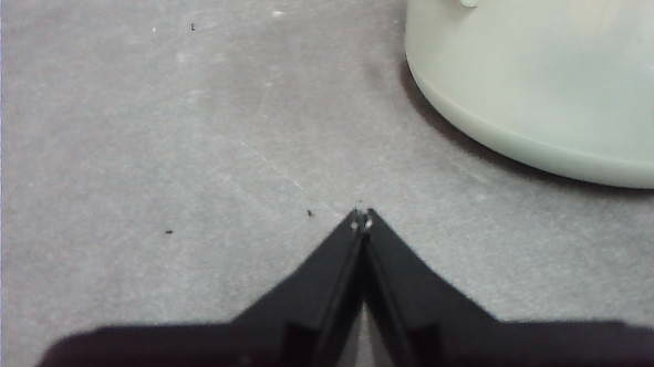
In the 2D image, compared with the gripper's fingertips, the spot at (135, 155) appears higher.
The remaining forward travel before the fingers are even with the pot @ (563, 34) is 10.5 cm.
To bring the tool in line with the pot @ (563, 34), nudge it right.
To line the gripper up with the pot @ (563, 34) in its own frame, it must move 3.2 cm up.
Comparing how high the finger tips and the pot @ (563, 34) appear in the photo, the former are lower.
